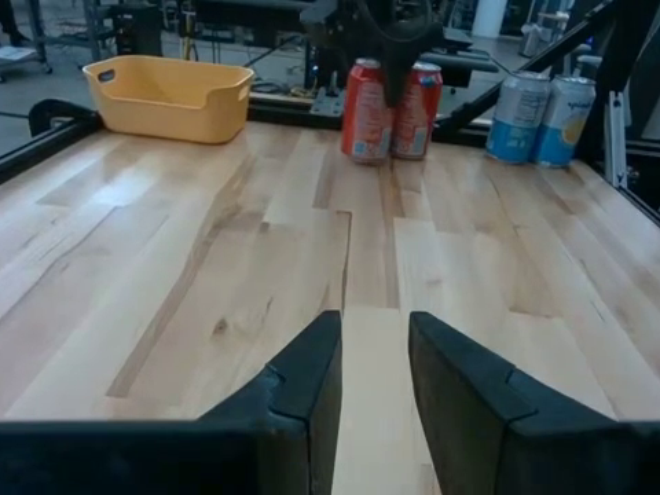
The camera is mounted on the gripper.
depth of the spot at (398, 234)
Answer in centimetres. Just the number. 44.2
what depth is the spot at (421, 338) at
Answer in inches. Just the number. 3.6
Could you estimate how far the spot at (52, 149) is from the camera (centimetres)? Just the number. 53.4
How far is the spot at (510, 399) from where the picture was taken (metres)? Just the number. 0.063
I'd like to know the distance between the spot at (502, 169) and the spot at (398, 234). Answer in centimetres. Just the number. 28.3
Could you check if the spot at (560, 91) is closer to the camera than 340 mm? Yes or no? No
